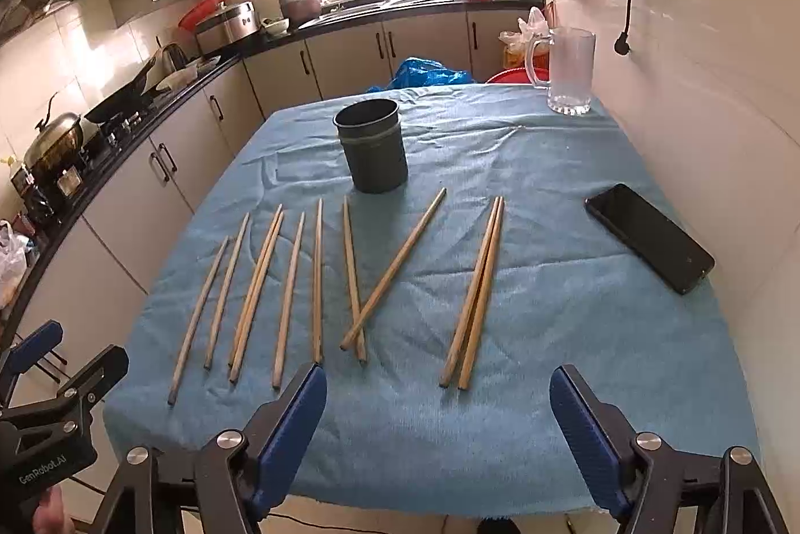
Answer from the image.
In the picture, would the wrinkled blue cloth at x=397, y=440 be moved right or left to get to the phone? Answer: right
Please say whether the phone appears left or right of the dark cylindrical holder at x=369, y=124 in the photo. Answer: right
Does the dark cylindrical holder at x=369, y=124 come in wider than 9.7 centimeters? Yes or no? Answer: No.
